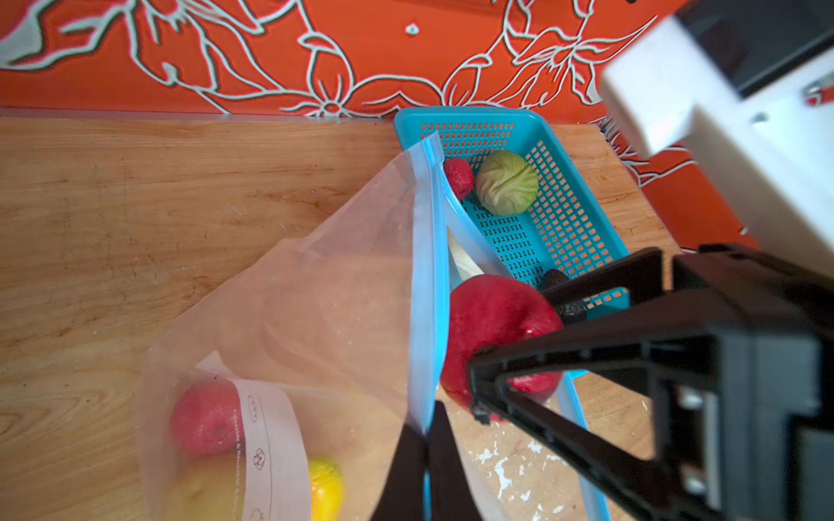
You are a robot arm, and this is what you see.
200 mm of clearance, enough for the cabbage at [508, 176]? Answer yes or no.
Yes
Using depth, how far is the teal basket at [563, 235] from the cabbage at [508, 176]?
126 mm
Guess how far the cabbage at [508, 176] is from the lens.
430 mm
